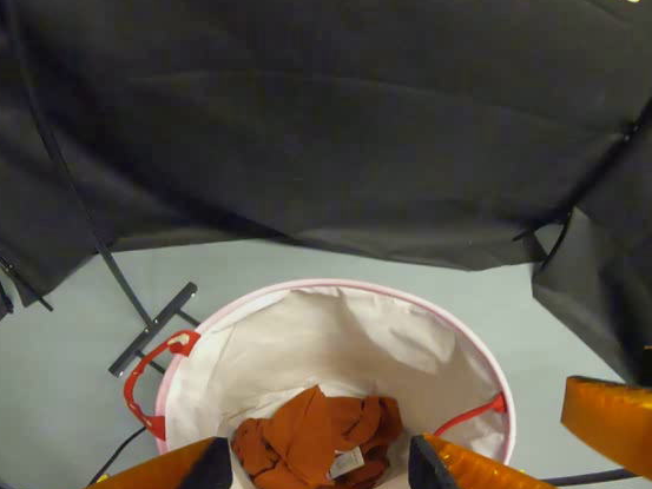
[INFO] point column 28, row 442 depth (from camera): 65.7cm
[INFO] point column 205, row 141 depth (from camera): 64.1cm
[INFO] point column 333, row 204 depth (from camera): 81.5cm
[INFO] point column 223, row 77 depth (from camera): 53.4cm
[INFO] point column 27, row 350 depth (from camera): 81.9cm
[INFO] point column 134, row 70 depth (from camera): 49.2cm
